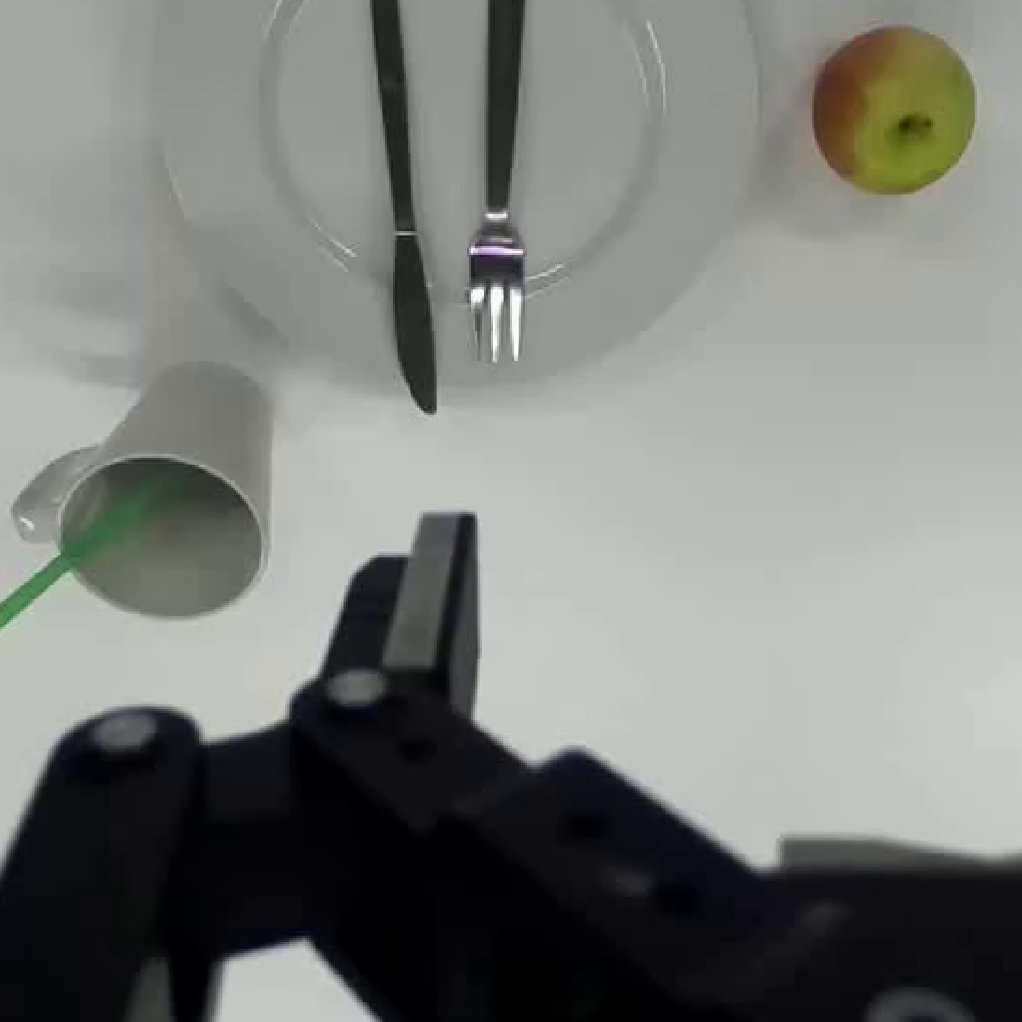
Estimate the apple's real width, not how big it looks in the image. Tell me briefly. About 6.8 cm.
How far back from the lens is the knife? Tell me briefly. The knife sits about 56.1 cm away.
